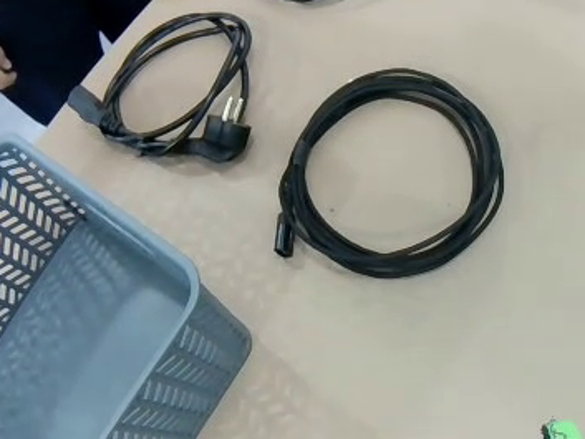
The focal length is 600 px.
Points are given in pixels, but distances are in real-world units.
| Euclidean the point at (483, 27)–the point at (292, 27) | 17.1 cm. |
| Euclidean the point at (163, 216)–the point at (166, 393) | 18.7 cm. |
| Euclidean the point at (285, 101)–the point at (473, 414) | 29.4 cm. |
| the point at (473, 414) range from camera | 36.9 cm. |
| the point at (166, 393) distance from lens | 33.4 cm. |
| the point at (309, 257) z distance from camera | 44.1 cm. |
